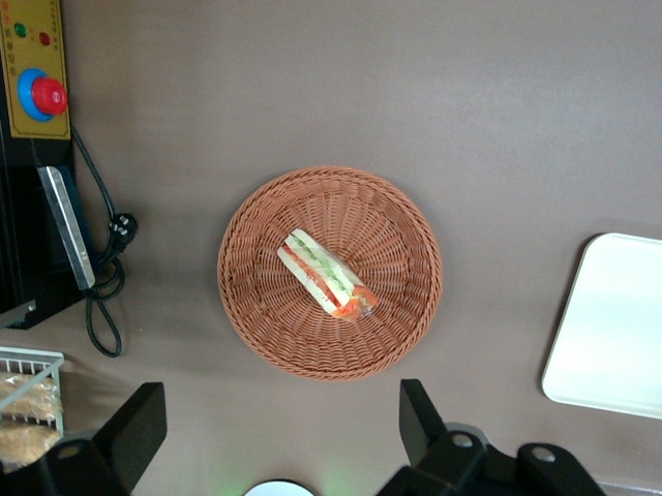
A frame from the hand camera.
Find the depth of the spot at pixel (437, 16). 49.6 cm.
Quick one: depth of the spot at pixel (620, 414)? 62.1 cm.
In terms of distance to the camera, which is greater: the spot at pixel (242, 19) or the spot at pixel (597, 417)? The spot at pixel (597, 417).
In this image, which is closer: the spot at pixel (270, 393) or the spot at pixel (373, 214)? The spot at pixel (373, 214).
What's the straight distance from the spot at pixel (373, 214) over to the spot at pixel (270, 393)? 33.1 cm.
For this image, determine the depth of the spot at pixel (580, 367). 60.2 cm.
